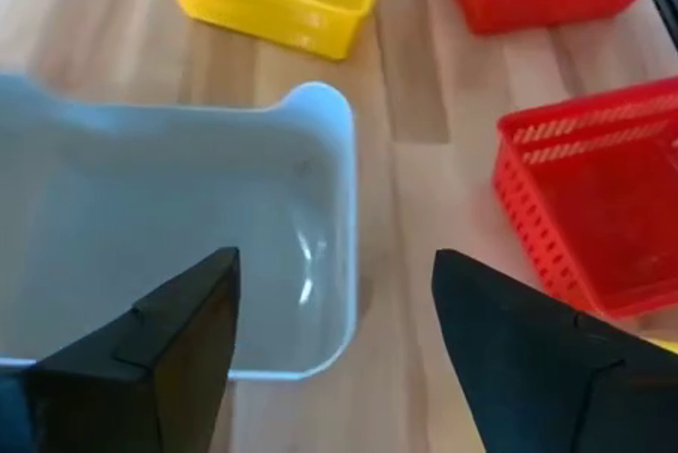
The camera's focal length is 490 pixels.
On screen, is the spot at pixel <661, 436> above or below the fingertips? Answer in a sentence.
The spot at pixel <661, 436> appears below the fingertips in the picture.

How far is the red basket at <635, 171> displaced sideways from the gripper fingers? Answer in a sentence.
To line the gripper up with the red basket at <635, 171>, it needs to move 20.7 cm to the right.

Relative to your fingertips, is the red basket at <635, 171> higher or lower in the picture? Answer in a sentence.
In the picture, the red basket at <635, 171> appears higher than the fingertips.

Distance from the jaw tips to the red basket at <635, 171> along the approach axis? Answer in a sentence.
Ignoring sideways offset, the red basket at <635, 171> is ahead of the fingertips along the gripper's axis by 20.3 cm.

